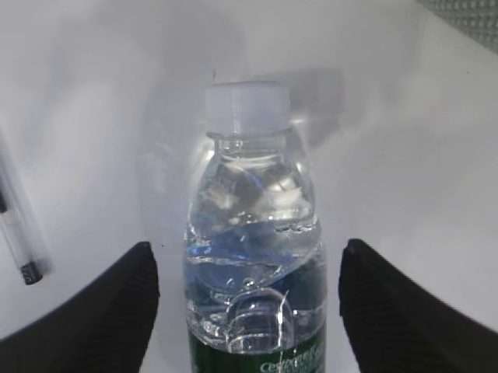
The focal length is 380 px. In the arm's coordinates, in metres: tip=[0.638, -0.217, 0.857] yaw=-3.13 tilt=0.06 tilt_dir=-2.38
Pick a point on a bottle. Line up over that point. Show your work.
Bottle: pixel (254, 263)
Going straight down, the gripper lands at: (238, 174)
Gap right in the image ≈ 0.004 m
Gap up in the image ≈ -0.013 m
Image right, in the arm's axes = (cos(yaw), sin(yaw)) = (cos(-3.13), sin(-3.13)) = (-1.000, -0.012)
Image up, in the arm's axes = (-sin(yaw), cos(yaw)) = (0.012, -1.000)
Move = gap right * image right + gap up * image up = 0.004 * (-1.000, -0.012) + (-0.013) * (0.012, -1.000) = (-0.004, 0.013) m
New position = tip + move = (0.638, -0.217) + (-0.004, 0.013) = (0.634, -0.204) m
Distance to move = sqrt((-0.004)^2 + 0.013^2) = 0.014 m
Lined up before the move (within 0.02 m)? 0.014 < 0.02, so yes
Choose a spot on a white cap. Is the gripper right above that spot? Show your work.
White cap: pixel (247, 108)
Going straight down, the gripper lands at: (238, 174)
Gap right in the image ≈ 0.004 m
Gap up in the image ≈ 0.031 m
Image right, in the arm's axes = (cos(yaw), sin(yaw)) = (cos(-3.13), sin(-3.13)) = (-1.000, -0.012)
Image up, in the arm's axes = (-sin(yaw), cos(yaw)) = (0.012, -1.000)
Move = gap right * image right + gap up * image up = 0.004 * (-1.000, -0.012) + 0.031 * (0.012, -1.000) = (-0.004, -0.031) m
New position = tip + move = (0.638, -0.217) + (-0.004, -0.031) = (0.634, -0.248) m
Distance to move = sqrt((-0.004)^2 + (-0.031)^2) = 0.031 m
Lined up (within 0.02 m)? 0.031 >= 0.02, so no
